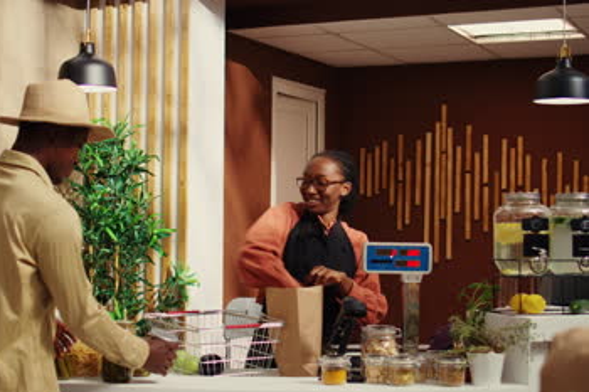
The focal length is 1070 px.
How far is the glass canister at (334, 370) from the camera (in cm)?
287.5
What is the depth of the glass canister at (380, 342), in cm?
298.2
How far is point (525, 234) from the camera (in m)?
3.018
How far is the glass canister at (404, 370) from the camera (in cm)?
285.7
